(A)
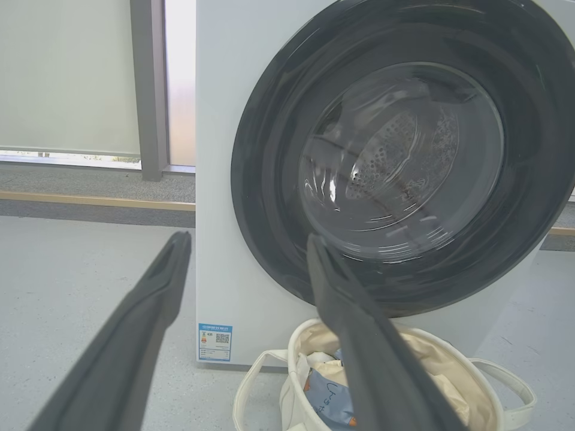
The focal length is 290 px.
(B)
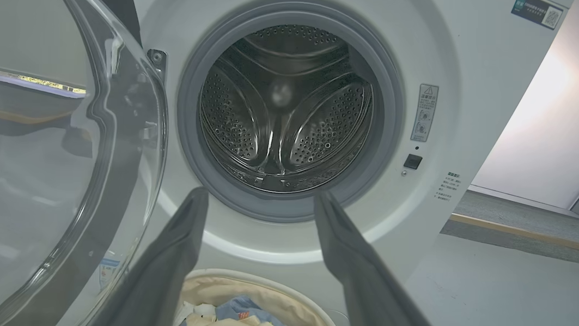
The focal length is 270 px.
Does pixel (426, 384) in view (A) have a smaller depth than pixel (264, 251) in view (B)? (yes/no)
Yes
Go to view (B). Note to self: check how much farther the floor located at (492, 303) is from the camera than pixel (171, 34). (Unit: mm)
Approximately 569 mm
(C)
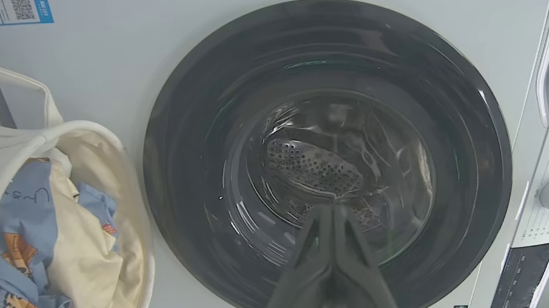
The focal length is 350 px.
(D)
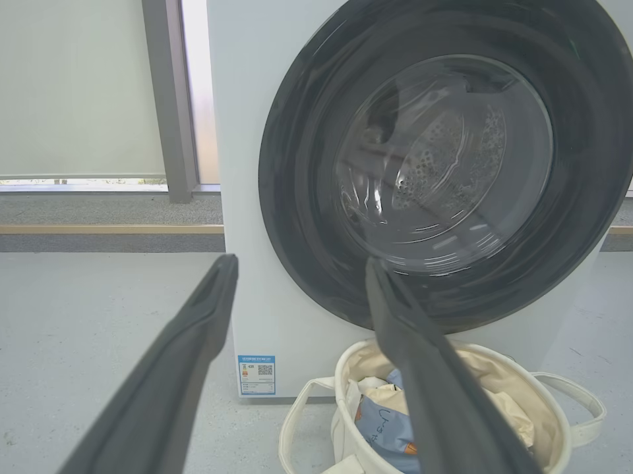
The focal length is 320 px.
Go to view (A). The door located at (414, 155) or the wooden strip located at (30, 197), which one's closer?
The door
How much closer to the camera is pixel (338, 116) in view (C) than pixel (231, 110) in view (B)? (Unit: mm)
222 mm
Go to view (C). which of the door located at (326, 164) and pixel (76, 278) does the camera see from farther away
The door located at (326, 164)
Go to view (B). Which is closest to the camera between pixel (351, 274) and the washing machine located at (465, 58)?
Pixel (351, 274)
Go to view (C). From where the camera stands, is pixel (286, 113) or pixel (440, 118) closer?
Pixel (440, 118)
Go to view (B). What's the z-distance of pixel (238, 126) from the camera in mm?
Approximately 723 mm
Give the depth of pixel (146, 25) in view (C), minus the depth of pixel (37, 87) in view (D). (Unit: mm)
-634 mm
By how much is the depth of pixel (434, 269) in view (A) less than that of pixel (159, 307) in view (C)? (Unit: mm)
181 mm
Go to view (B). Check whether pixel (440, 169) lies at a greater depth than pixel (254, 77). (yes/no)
No
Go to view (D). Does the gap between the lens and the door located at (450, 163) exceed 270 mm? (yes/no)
Yes
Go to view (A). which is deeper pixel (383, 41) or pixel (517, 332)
Pixel (517, 332)
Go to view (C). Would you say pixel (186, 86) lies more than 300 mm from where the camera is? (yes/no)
Yes
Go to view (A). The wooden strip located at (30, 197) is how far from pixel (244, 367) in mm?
Approximately 1150 mm
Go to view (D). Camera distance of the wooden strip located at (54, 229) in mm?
Approximately 1168 mm
